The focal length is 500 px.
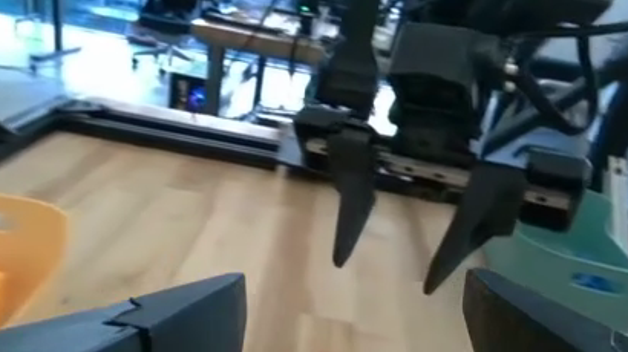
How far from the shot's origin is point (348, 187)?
306mm

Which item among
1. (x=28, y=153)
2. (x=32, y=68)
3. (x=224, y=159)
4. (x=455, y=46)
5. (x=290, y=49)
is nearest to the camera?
(x=455, y=46)

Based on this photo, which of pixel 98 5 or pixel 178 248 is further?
pixel 98 5

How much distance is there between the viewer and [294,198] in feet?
1.980

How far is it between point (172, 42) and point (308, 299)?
3523 millimetres

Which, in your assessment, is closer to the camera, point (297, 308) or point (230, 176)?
point (297, 308)

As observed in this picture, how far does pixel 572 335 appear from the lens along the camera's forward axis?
0.071 metres

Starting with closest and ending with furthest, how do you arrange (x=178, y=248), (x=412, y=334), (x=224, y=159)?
(x=412, y=334) < (x=178, y=248) < (x=224, y=159)

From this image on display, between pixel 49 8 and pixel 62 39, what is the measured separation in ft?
1.086

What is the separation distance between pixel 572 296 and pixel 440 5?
26.7cm

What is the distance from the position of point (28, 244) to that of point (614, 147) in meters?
0.664

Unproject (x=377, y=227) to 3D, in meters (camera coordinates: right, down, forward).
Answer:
(0.073, 0.060, 0.573)

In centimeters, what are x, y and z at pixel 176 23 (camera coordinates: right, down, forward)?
(-98.3, -108.6, 360.9)

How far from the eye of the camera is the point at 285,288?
43.0cm

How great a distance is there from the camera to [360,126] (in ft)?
1.056

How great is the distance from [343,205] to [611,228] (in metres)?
0.413

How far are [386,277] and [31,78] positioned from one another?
3.691 m

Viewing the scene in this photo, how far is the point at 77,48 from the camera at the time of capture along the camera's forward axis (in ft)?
13.503

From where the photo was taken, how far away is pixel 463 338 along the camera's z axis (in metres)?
0.408

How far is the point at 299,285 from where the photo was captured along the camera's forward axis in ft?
1.433

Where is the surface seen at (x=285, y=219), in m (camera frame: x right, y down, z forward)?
(-0.031, 0.049, 0.548)

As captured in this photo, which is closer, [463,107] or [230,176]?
[463,107]

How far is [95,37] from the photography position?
4291mm
